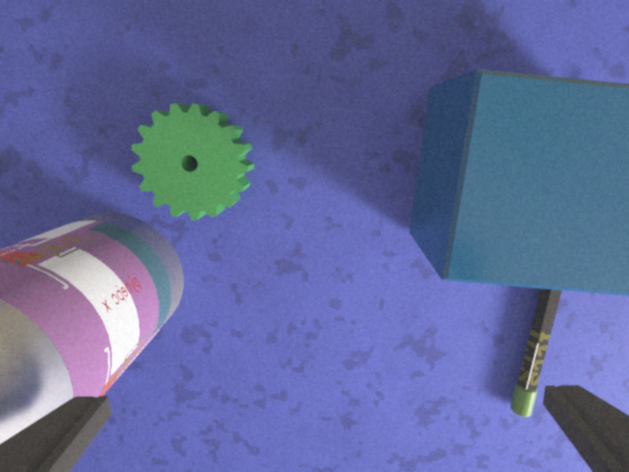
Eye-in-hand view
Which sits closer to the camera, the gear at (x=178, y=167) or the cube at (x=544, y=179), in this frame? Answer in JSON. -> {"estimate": "cube"}
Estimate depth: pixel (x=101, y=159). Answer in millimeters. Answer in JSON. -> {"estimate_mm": 179}
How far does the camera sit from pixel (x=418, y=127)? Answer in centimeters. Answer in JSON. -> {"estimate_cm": 16.9}
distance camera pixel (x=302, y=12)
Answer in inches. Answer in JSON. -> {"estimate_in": 6.3}
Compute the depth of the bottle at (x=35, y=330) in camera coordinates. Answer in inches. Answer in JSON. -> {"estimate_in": 4.2}
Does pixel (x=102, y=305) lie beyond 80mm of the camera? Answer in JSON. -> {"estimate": true}
